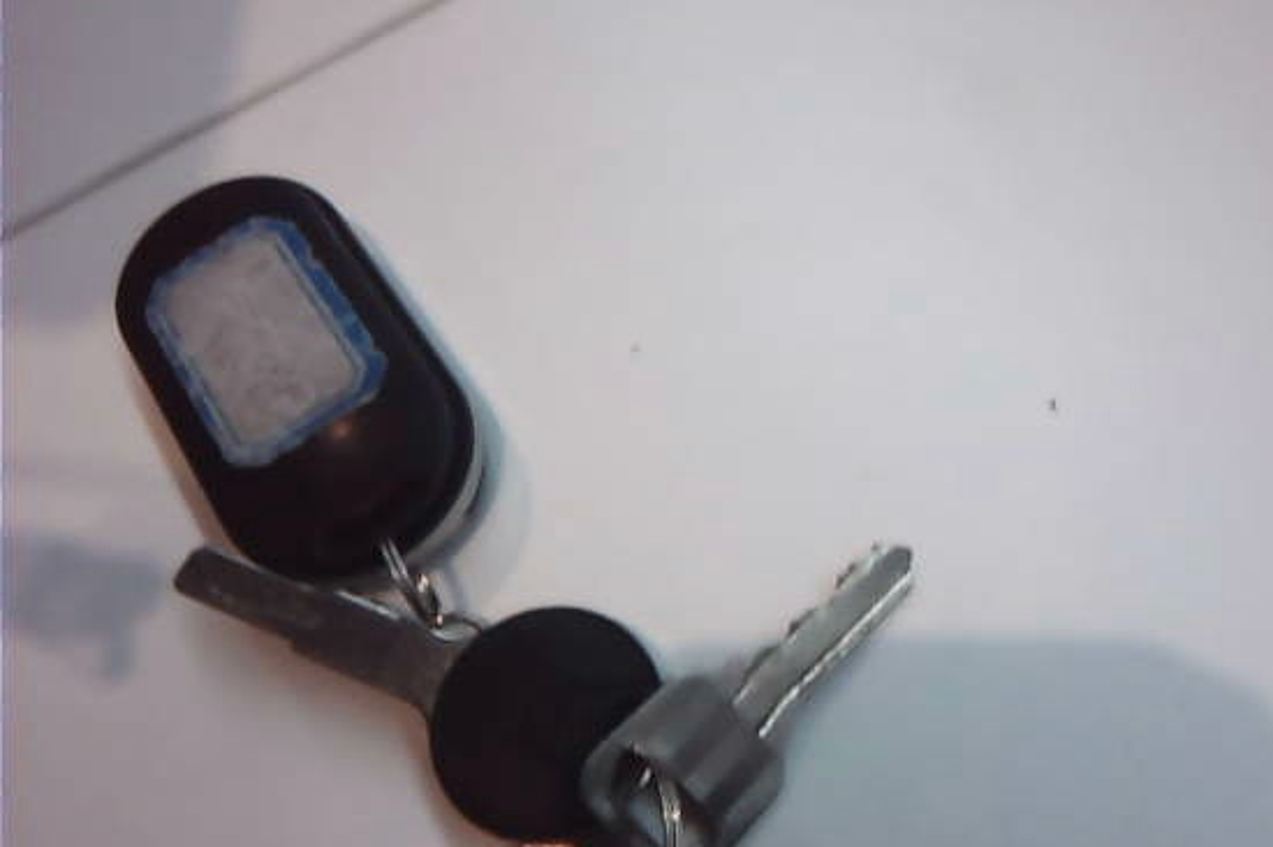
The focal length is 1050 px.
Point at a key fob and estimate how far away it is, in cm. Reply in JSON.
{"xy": [320, 420], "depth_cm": 13.6}
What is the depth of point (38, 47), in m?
0.193
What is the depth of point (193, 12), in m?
0.191
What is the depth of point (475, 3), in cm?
18.3
